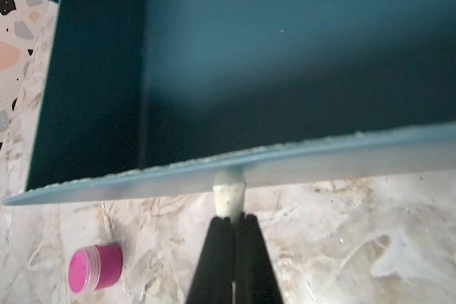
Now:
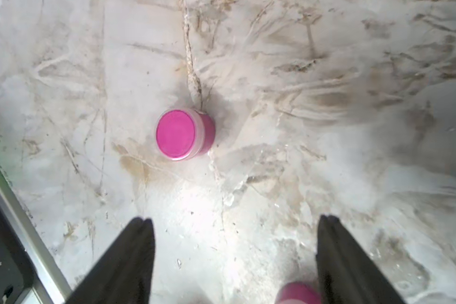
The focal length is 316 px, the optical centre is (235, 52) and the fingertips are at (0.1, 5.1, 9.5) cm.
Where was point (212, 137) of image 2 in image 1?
[120, 262]
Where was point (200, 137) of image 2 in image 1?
[96, 265]
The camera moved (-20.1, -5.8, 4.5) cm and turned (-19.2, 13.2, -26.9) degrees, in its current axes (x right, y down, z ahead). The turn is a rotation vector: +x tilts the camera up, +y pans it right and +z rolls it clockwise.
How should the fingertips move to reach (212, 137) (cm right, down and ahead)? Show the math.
Same point in image 1: (120, 262)
Lens distortion: small
With the camera's turn undone = (120, 262) rotated by (19.2, -13.2, 26.9) degrees = (-12, 66)
Shift in x = -12 - 212 = -224 px
Pixels from centre = -12 - 235 = -247 px
Depth = (focal length * move right - pixels from centre * move ahead) / shift = (316 * (-20.1) - (-247) * 4.5) / (-224) = (-6351.6 - (-1111.5)) / (-224) = -5240.1 / (-224) = 23.4 cm
Right of the camera ~ -1.7 cm
Down from the camera ~ 5.9 cm
Offset = (right, down, depth) - fingertips = (-1.7, 5.9, 23.4) - (0.1, 5.1, 9.5) = (-1.8, 0.8, 13.9) cm
Would the fingertips close on that exact spot? no
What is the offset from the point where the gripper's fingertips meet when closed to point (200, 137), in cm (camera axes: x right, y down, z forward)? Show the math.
Same point in image 1: (96, 265)
Lens distortion: small
With the camera's turn undone = (96, 265) rotated by (19.2, -13.2, 26.9) degrees = (-40, 59)
Shift in x = -40 - 200 = -240 px
Pixels from centre = -40 - 235 = -275 px
Depth = (focal length * move right - pixels from centre * move ahead) / shift = (316 * (-20.1) - (-275) * 4.5) / (-240) = (-6351.6 - (-1237.5)) / (-240) = -5114.1 / (-240) = 21.3 cm
Right of the camera ~ -2.4 cm
Down from the camera ~ 5.3 cm
Offset = (right, down, depth) - fingertips = (-2.4, 5.3, 21.3) - (0.1, 5.1, 9.5) = (-2.5, 0.2, 11.8) cm
Would the fingertips close on that exact spot? no
